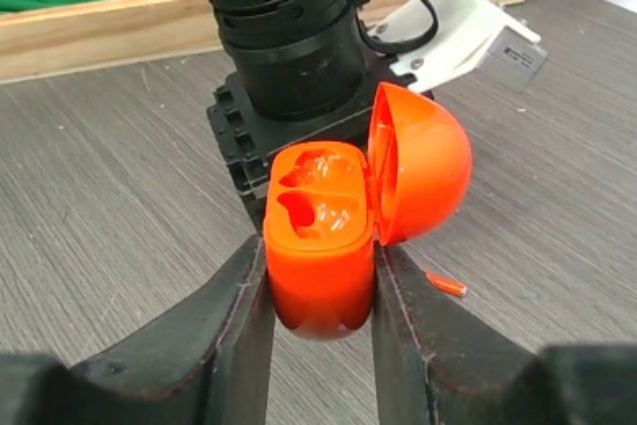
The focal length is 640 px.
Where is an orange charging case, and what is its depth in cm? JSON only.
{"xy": [338, 199], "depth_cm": 12.3}
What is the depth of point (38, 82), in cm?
50.5
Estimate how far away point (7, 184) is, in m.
0.412
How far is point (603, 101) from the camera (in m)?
0.481
